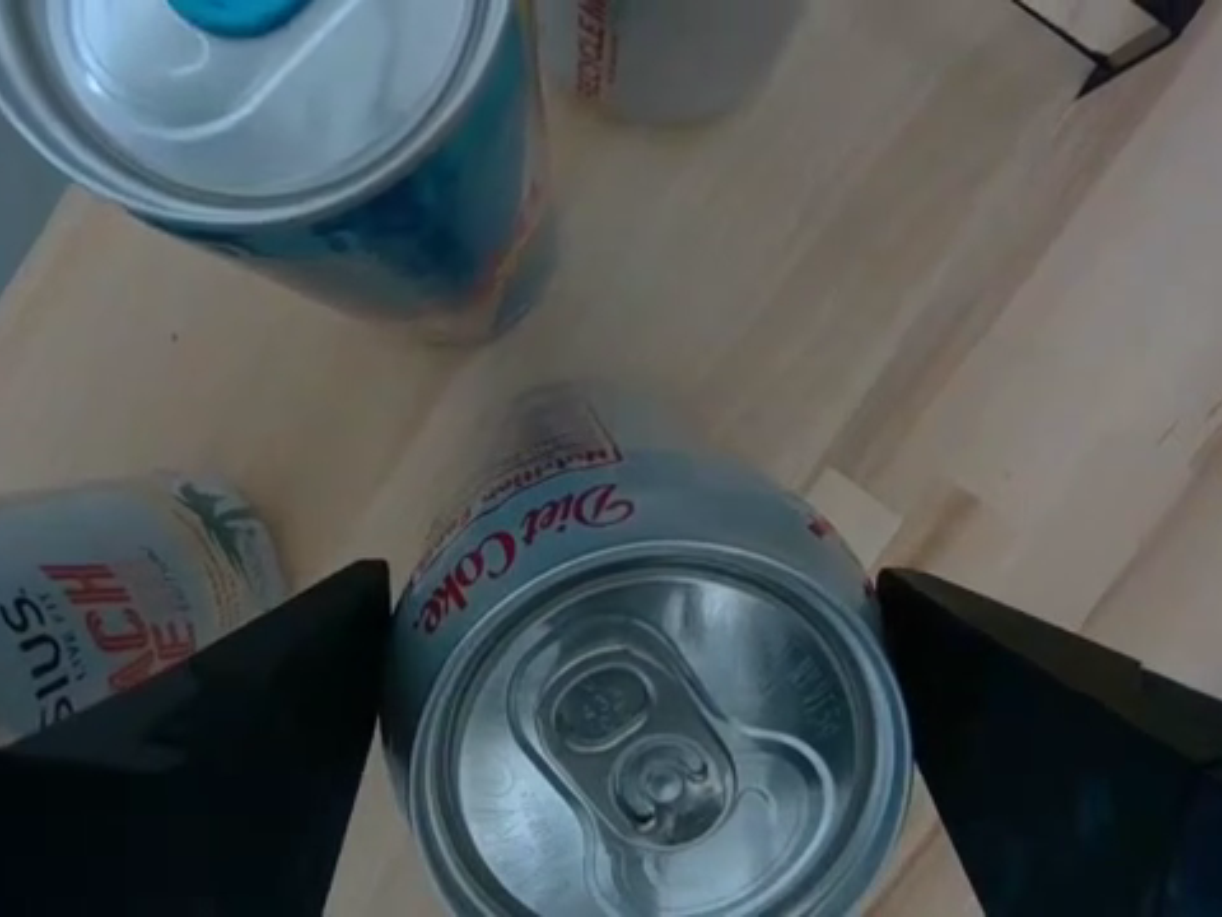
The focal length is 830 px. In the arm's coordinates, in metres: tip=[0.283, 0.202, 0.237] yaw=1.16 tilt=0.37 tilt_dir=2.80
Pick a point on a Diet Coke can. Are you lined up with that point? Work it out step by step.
Diet Coke can: pixel (640, 739)
Where the gripper would land: (656, 610)
Gap right in the picture ≈ -0.003 m
Gap up in the picture ≈ -0.010 m
Picture right, in the arm's axes = (cos(yaw), sin(yaw)) = (cos(1.16), sin(1.16)) = (0.399, 0.917)
Picture up, in the arm's axes = (-sin(yaw), cos(yaw)) = (-0.917, 0.399)
Move = gap right × picture right + gap up × picture up = -0.003 × (0.399, 0.917) + (-0.010) × (-0.917, 0.399) = (0.008, -0.007) m
New position = tip + move = (0.283, 0.202) + (0.008, -0.007) = (0.291, 0.195) m
Distance to move = √(0.008² + (-0.007)²) = 0.011 m
Lined up (within 0.02 m)? 0.011 < 0.02, so yes
